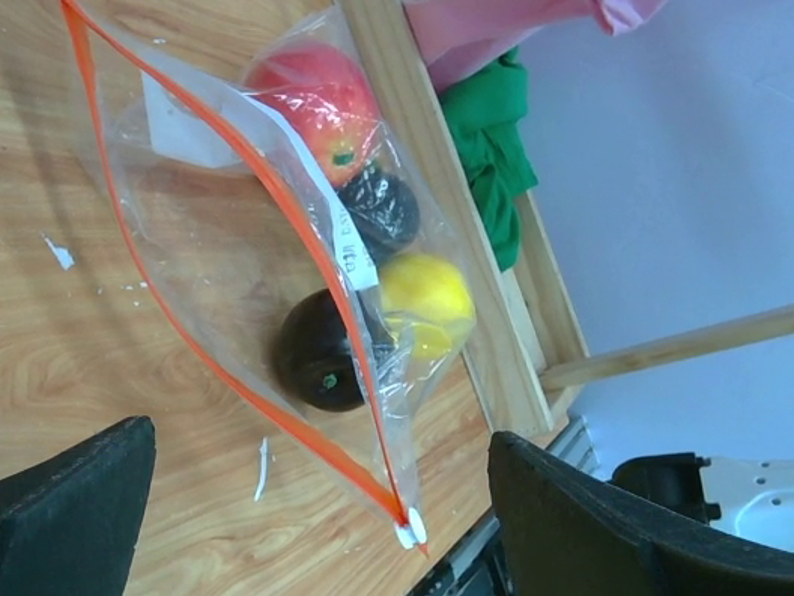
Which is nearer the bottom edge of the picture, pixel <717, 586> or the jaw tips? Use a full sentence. Pixel <717, 586> is nearer the bottom of the picture than the jaw tips.
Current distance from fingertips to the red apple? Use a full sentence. Measured from the fingertips, the red apple is 23.4 centimetres away.
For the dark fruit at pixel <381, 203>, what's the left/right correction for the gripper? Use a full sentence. Compared with the fingertips, the dark fruit at pixel <381, 203> sits off to the side by 3.2 centimetres to the right.
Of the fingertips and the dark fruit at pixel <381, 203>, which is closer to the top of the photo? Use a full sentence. The dark fruit at pixel <381, 203> is closer to the top edge than the fingertips.
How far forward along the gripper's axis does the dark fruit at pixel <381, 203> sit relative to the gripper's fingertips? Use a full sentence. The dark fruit at pixel <381, 203> lies ahead of the gripper tips, along the gripper axis, by 22.4 centimetres.
